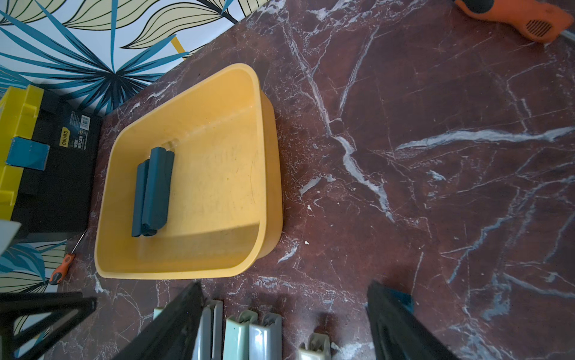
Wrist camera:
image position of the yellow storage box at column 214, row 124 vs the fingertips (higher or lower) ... higher
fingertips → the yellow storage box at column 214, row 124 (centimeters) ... 33.1
